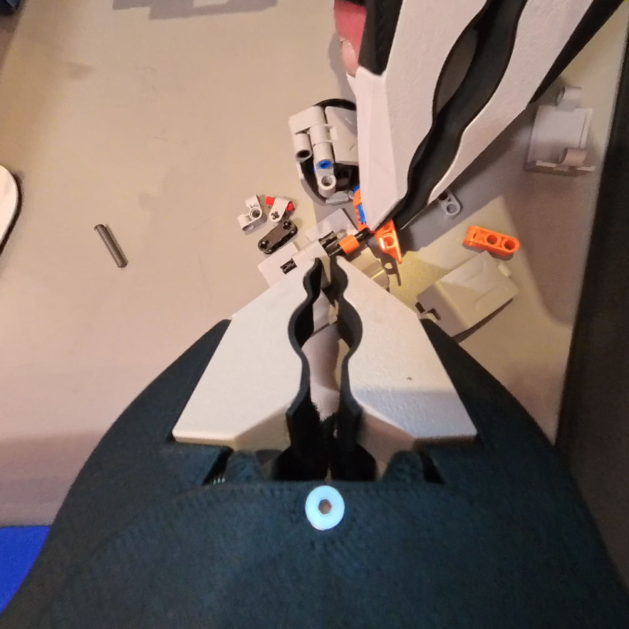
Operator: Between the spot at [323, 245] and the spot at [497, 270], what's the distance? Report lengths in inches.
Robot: 3.2 in or so.
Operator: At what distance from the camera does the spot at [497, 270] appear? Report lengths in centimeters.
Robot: It's about 13.7 cm away.
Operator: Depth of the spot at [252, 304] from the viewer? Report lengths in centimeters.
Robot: Somewhere near 10.2 cm.
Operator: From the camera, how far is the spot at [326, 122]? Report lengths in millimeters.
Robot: Estimated at 131 mm.
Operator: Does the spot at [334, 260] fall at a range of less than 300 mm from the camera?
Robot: yes
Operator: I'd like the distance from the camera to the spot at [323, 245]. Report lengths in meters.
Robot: Close to 0.155 m.
